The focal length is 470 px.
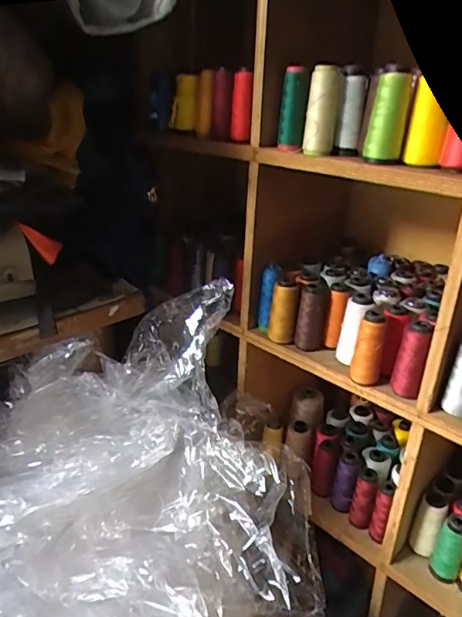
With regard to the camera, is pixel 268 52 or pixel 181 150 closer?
pixel 268 52

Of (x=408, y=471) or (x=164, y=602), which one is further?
(x=408, y=471)

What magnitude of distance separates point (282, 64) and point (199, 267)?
16.00 inches

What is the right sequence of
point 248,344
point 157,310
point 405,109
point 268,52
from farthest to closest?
point 248,344, point 157,310, point 268,52, point 405,109

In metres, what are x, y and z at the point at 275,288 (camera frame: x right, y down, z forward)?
(0.075, -0.035, 0.800)

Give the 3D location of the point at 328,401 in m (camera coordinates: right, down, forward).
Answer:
(0.209, 0.199, 1.009)

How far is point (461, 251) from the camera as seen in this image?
1.883 ft

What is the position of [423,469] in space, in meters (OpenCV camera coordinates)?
(0.317, 0.265, 0.777)

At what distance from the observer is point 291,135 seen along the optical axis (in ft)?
2.256

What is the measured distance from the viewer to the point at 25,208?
27.92 inches

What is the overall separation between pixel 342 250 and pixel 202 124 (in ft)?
1.287

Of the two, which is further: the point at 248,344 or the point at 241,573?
the point at 248,344

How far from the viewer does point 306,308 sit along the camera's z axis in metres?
0.785

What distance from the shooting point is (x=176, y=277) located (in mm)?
1065

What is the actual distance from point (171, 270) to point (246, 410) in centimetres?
34.3

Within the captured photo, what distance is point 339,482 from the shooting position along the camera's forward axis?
86.5 centimetres

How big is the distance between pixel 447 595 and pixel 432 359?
41.1 centimetres

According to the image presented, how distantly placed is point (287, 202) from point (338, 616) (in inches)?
34.32

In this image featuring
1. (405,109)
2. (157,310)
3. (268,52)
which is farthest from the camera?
(157,310)

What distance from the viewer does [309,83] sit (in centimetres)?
64.7

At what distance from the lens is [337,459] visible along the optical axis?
87.0 cm

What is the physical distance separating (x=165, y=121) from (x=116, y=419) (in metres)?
0.547

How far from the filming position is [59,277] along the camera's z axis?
822 millimetres
